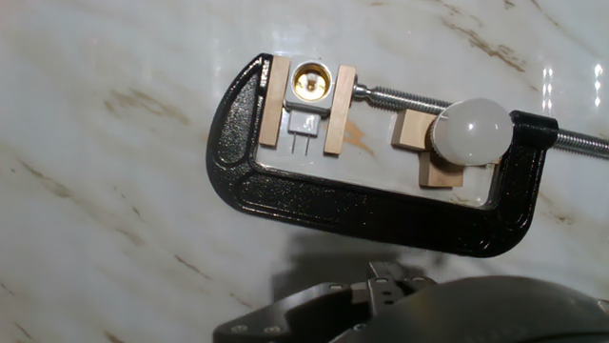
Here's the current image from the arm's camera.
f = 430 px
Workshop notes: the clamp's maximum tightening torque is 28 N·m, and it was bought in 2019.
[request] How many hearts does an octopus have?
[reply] Three hearts
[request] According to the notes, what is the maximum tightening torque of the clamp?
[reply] The clamp's maximum tightening torque is 28 N·m.
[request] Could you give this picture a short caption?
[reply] Bulb and clamped socket on marble
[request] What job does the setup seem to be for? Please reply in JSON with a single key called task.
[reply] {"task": "screwing a light bulb into a socket held in a clamp"}
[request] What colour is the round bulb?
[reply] The round bulb is white.
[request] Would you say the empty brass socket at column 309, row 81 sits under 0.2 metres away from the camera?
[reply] no
